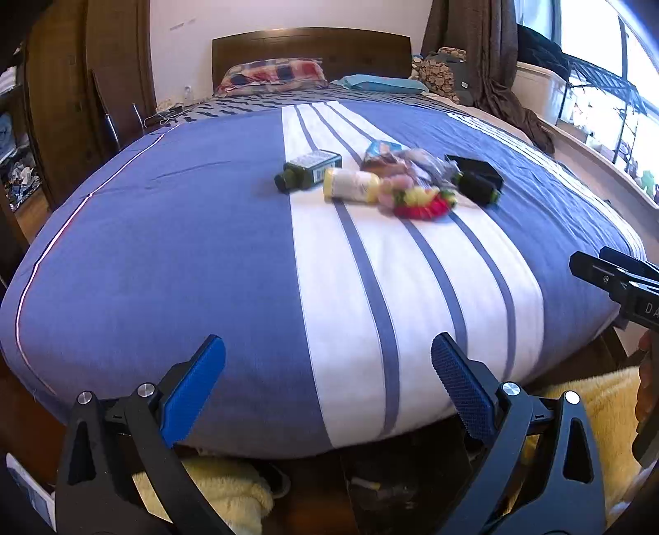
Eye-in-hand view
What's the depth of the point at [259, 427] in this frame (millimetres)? 146 millimetres
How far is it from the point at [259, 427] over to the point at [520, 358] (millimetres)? 212 millimetres
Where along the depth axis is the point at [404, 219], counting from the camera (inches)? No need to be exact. 9 inches
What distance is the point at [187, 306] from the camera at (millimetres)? 156 millimetres
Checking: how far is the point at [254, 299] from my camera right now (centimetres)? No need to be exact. 16 centimetres
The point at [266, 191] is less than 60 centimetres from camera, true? Yes
